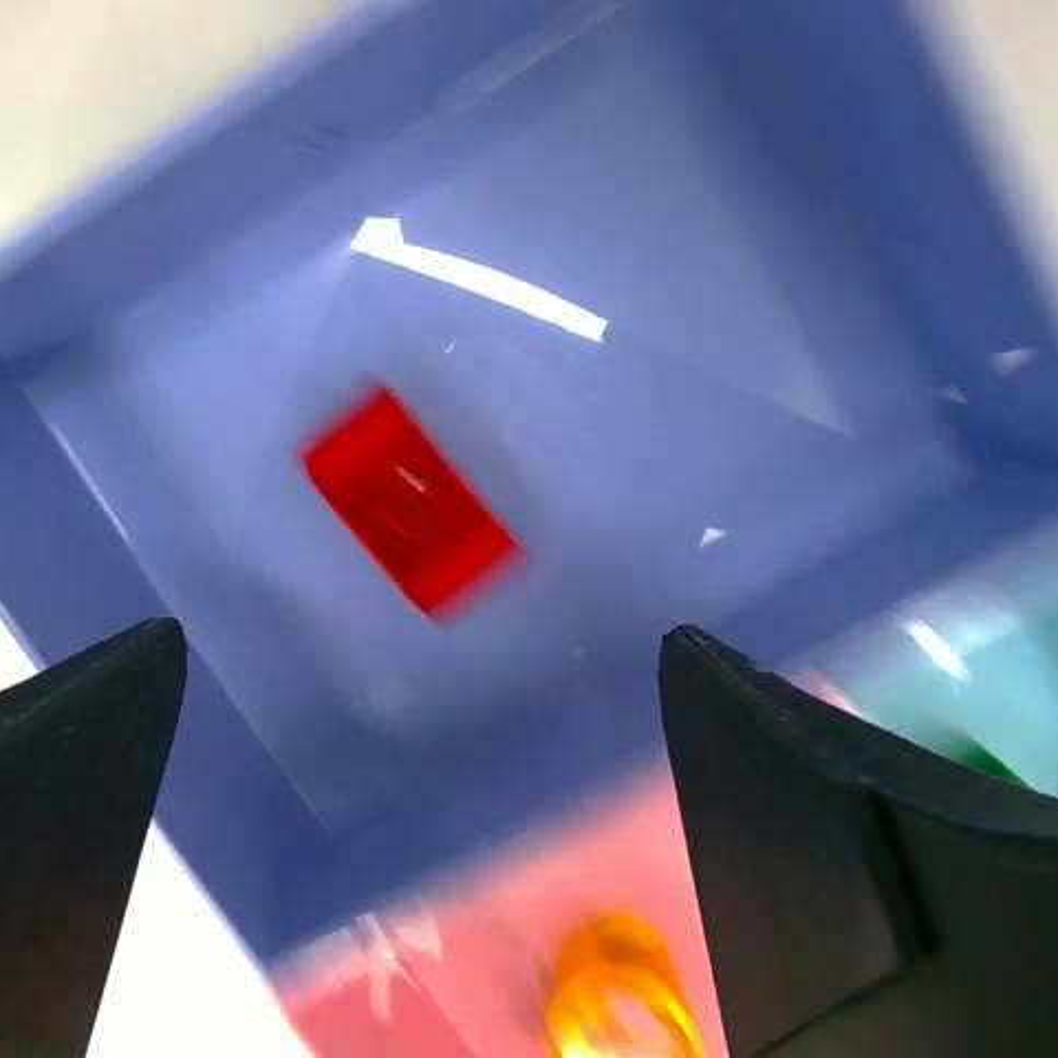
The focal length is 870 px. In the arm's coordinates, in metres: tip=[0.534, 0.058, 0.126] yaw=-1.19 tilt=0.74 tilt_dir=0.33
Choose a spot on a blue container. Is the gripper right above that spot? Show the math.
Blue container: at (679, 265)
Where the gripper would land: (414, 563)
Gap right in the image ≈ 0.071 m
Gap up in the image ≈ 0.080 m
Image right, in the arm's axes = (cos(yaw), sin(yaw)) = (cos(-1.19), sin(-1.19)) = (0.372, -0.928)
Image up, in the arm's axes = (-sin(yaw), cos(yaw)) = (0.928, 0.372)
Move = gap right × image right + gap up × image up = 0.071 × (0.372, -0.928) + 0.080 × (0.928, 0.372) = (0.101, -0.036) m
Target = tip + move = (0.534, 0.058) + (0.101, -0.036) = (0.635, 0.022) m
Distance to move = √(0.101² + (-0.036)²) = 0.107 m
Lined up (within 0.02 m)? 0.107 ≥ 0.02, so no
